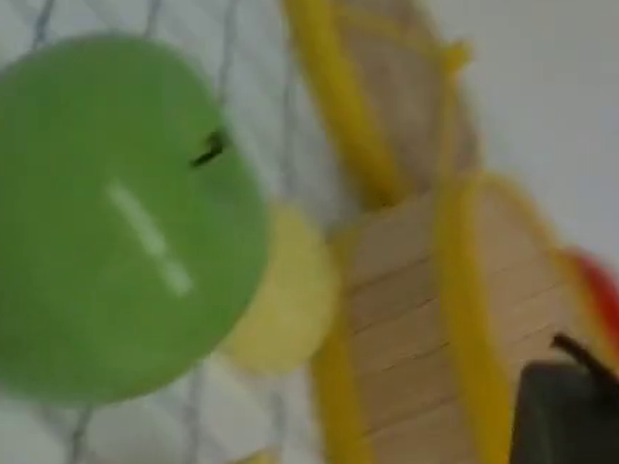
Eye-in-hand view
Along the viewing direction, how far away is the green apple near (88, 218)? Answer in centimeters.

25.4 centimeters

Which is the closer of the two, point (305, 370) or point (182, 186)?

Point (182, 186)

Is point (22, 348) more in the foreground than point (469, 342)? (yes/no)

Yes

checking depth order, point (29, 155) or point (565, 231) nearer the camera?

Point (29, 155)

